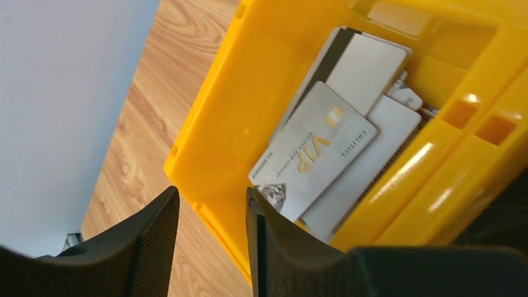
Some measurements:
Is the beige-gold card at pixel column 326, row 134 or the yellow bin at pixel column 464, row 23 nearer my end effector? The beige-gold card.
